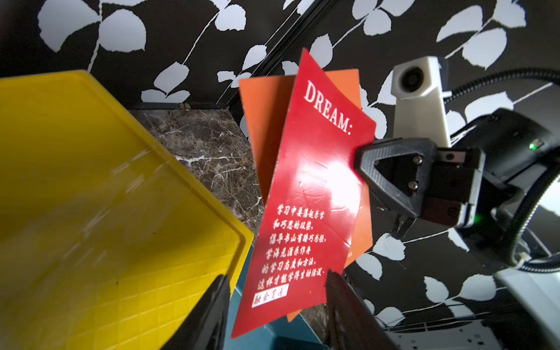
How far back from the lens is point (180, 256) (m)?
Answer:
Approximately 0.146 metres
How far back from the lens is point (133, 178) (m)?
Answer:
Approximately 0.148 metres
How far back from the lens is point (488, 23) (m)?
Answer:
Approximately 0.465 metres
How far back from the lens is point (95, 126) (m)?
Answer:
Approximately 0.145 metres
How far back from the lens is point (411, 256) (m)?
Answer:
Approximately 0.709 metres
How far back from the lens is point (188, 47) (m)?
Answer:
Approximately 0.442 metres
